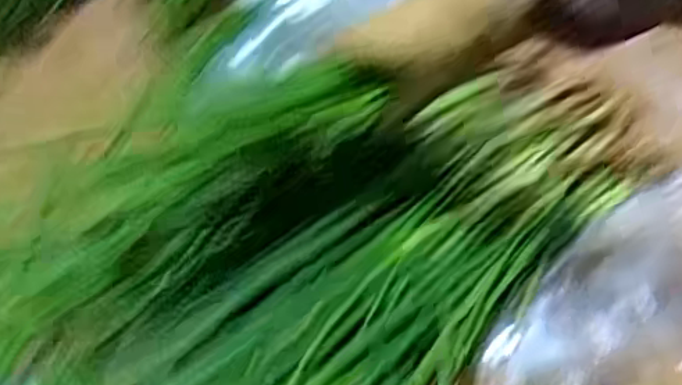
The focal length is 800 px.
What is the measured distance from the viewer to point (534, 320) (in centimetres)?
63.3

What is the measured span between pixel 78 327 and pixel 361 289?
0.236m

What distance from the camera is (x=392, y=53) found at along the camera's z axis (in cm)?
58.8

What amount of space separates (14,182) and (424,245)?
2.174 ft

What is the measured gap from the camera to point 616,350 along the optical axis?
0.623 meters

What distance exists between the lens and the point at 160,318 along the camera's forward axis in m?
0.612

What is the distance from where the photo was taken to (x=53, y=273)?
67.6cm

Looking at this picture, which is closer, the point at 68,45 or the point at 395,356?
the point at 395,356

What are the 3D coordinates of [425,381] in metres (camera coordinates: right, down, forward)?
(0.061, 0.139, 0.604)

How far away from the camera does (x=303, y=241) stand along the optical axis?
0.630 m

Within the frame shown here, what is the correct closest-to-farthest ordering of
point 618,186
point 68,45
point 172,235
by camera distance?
point 172,235 → point 618,186 → point 68,45

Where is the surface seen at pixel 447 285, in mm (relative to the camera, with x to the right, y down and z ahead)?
(81, 72, 641)

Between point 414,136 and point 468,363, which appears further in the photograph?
point 414,136

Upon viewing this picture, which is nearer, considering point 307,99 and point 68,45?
point 307,99

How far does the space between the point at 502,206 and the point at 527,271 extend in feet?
0.199

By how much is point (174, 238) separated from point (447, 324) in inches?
9.03

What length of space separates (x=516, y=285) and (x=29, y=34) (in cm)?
66.2

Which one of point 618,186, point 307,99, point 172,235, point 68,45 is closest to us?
point 307,99

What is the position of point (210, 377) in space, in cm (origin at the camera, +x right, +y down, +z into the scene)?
(-9.6, 13.6, 58.3)

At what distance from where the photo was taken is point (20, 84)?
38.94 inches

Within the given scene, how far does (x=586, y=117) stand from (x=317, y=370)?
341 mm

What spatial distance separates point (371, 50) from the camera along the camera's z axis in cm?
58.6

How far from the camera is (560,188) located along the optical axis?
0.715 meters
